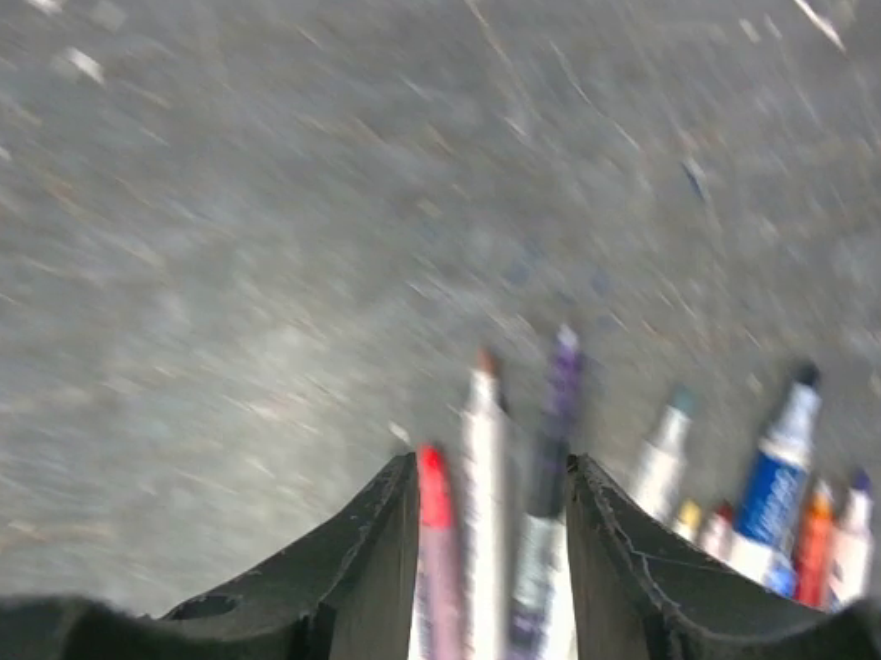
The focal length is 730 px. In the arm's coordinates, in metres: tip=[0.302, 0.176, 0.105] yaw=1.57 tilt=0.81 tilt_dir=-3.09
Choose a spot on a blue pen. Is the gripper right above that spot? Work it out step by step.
Blue pen: at (767, 506)
Where the gripper would land: (511, 414)
Offset right in the picture ≈ 0.082 m
Offset up in the picture ≈ -0.028 m
Picture right, in the arm's axes = (cos(yaw), sin(yaw)) = (cos(1.57), sin(1.57)) = (0.001, 1.000)
Picture up, in the arm's axes = (-sin(yaw), cos(yaw)) = (-1.000, 0.001)
Move = offset right * picture right + offset up * picture up = 0.082 * (0.001, 1.000) + (-0.028) * (-1.000, 0.001) = (0.028, 0.082) m
Target = tip + move = (0.302, 0.176) + (0.028, 0.082) = (0.330, 0.258) m
Distance to move = sqrt(0.028^2 + 0.082^2) = 0.087 m
Lined up (within 0.02 m)? 0.087 >= 0.02, so no
